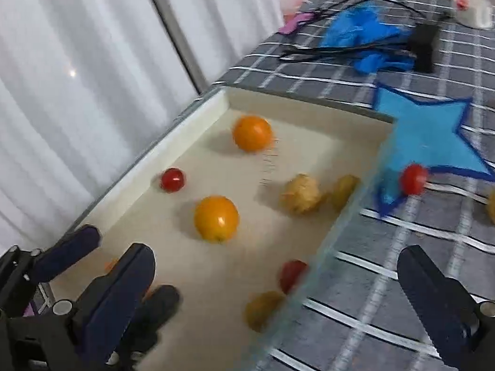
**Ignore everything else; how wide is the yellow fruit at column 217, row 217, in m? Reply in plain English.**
The real-world width of the yellow fruit at column 217, row 217 is close to 0.033 m.

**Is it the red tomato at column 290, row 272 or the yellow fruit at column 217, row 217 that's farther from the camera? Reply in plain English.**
Out of the red tomato at column 290, row 272 and the yellow fruit at column 217, row 217, the one further from the camera is the yellow fruit.

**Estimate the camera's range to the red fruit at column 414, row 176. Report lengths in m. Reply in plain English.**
From the viewpoint of this photo, the red fruit at column 414, row 176 is 0.187 m away.

